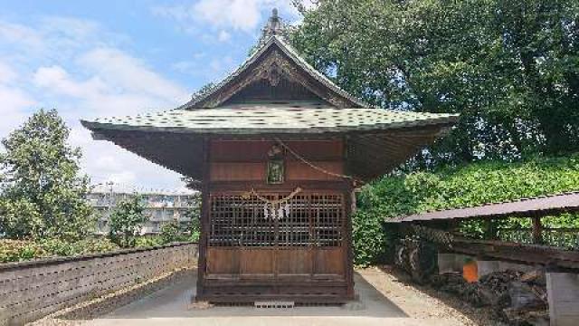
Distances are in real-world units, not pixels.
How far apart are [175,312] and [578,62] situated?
2574cm

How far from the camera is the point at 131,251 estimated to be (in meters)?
15.7

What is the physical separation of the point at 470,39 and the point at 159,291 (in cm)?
2404

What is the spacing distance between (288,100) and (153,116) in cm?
395

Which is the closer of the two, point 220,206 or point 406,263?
point 220,206

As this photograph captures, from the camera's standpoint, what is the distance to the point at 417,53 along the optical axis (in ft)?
103

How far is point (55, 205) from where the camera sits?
107ft

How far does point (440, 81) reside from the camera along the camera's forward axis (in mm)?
27656

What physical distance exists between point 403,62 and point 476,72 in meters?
5.40

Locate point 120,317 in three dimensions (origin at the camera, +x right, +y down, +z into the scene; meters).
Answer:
(-3.70, 3.38, 10.12)

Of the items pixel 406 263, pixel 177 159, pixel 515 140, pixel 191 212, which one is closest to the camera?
pixel 177 159

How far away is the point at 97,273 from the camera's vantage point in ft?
42.2

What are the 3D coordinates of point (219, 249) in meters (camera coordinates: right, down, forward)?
(-1.76, 2.17, 11.59)

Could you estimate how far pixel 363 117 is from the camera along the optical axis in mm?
11906

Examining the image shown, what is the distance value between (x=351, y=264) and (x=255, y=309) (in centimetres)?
259

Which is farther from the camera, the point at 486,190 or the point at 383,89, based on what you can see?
the point at 383,89

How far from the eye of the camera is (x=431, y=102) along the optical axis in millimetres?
29625

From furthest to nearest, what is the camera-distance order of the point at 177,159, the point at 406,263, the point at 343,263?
the point at 406,263
the point at 177,159
the point at 343,263

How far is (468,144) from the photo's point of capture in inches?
1216

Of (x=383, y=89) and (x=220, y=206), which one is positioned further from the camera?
(x=383, y=89)

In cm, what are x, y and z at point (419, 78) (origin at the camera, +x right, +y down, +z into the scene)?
(807, -526, 2869)

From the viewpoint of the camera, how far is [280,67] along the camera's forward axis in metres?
12.7

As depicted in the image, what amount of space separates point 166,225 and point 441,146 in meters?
21.5
